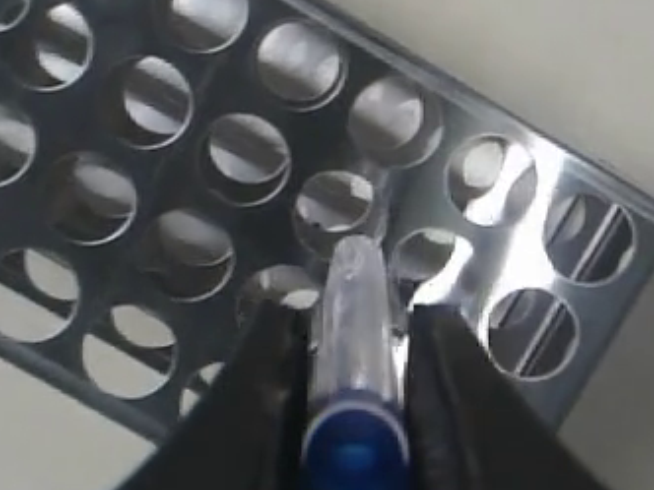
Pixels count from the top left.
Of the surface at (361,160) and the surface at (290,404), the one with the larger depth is the surface at (361,160).
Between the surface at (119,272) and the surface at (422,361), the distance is 13.8cm.
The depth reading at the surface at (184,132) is 22.2cm.
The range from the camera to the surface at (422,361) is 10.4cm.
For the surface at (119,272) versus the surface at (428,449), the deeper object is the surface at (119,272).
